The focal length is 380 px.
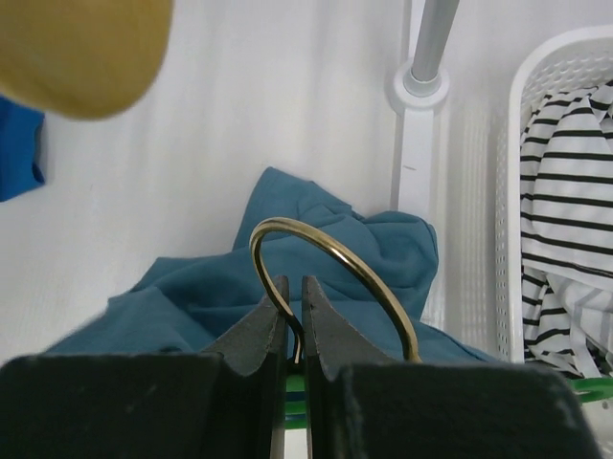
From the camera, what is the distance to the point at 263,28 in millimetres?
423

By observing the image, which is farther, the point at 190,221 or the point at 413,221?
the point at 190,221

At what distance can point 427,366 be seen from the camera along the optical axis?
0.034 metres

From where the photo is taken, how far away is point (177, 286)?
1.123 feet

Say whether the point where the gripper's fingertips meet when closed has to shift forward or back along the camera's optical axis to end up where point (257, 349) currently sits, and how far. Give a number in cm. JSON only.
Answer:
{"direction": "back", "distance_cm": 7.0}

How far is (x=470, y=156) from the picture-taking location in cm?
38.0

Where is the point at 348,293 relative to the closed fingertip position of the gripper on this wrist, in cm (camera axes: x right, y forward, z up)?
(4.1, 18.6, -3.4)

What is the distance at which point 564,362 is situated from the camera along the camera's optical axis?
311 mm

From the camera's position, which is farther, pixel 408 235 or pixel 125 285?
pixel 125 285

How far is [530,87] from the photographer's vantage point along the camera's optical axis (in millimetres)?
339

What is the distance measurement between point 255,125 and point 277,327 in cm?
34.3

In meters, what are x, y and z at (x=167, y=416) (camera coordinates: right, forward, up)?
(-0.011, 0.031, -0.015)

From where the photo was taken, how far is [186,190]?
0.397 metres

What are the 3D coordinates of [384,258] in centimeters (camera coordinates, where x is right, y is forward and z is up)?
(6.7, 32.4, -2.2)

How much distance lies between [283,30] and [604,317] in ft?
1.360

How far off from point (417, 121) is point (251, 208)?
186 millimetres

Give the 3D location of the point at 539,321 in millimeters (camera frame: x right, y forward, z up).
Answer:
(200, 319, -77)

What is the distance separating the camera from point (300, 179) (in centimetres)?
37.6

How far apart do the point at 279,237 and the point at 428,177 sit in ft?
0.507

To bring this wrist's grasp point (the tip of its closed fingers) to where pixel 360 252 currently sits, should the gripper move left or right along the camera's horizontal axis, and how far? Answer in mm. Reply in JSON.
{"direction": "right", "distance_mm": 51}

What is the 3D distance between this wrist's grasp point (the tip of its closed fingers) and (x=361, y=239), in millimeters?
185

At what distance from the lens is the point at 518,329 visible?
0.267 m

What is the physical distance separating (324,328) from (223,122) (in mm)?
358

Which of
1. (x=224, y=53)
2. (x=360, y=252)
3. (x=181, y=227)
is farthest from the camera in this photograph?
(x=224, y=53)

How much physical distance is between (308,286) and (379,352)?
53mm

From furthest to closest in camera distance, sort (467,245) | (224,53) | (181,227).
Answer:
1. (224,53)
2. (181,227)
3. (467,245)
